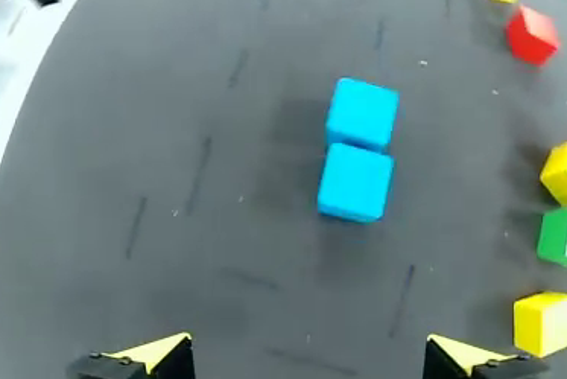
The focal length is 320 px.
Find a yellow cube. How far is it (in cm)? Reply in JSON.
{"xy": [544, 315], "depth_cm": 13.6}
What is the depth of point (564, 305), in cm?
13.5
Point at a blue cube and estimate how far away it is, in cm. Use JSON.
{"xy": [356, 178], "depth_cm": 14.6}
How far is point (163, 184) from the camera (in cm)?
17.9
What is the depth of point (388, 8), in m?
0.186
